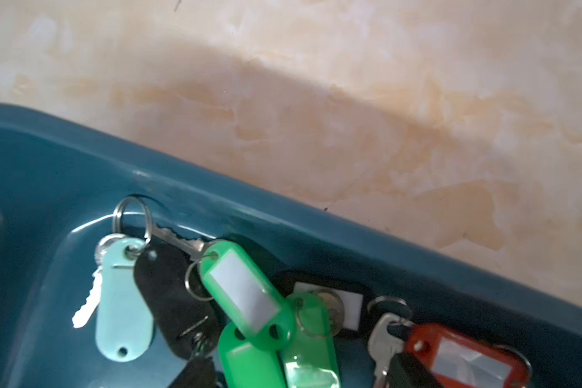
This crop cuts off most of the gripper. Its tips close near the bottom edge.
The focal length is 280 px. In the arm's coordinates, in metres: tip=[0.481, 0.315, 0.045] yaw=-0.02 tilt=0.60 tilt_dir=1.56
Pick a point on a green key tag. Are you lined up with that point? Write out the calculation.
Green key tag: at (238, 286)
Where the gripper would land, going straight down: (301, 359)
Error right in the picture ≈ -0.026 m
Error up in the picture ≈ 0.025 m
Picture right, in the arm's axes = (cos(yaw), sin(yaw)) = (cos(-0.02), sin(-0.02)) = (1.000, -0.020)
Picture up, in the arm's axes = (-sin(yaw), cos(yaw)) = (0.020, 1.000)
Move = error right · picture right + error up · picture up = -0.026 · (1.000, -0.020) + 0.025 · (0.020, 1.000) = (-0.025, 0.026) m
Target = tip + move = (0.481, 0.315) + (-0.025, 0.026) = (0.456, 0.341) m
Distance to move = √((-0.025)² + 0.026²) = 0.036 m
Lined up (within 0.02 m)? 0.036 ≥ 0.02, so no
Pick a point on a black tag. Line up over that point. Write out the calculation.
Black tag: at (162, 263)
Where the gripper would land, going straight down: (301, 359)
Error right in the picture ≈ -0.060 m
Error up in the picture ≈ 0.034 m
Picture right, in the arm's axes = (cos(yaw), sin(yaw)) = (cos(-0.02), sin(-0.02)) = (1.000, -0.020)
Picture up, in the arm's axes = (-sin(yaw), cos(yaw)) = (0.020, 1.000)
Move = error right · picture right + error up · picture up = -0.060 · (1.000, -0.020) + 0.034 · (0.020, 1.000) = (-0.059, 0.035) m
Target = tip + move = (0.481, 0.315) + (-0.059, 0.035) = (0.422, 0.350) m
Distance to move = √((-0.059)² + 0.035²) = 0.069 m
Lined up already (within 0.02 m)? 0.069 ≥ 0.02, so no
